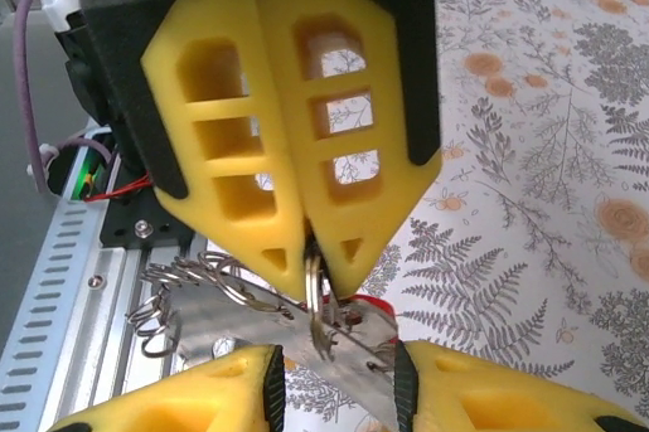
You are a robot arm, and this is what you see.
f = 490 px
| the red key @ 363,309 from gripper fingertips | 0.015 m |
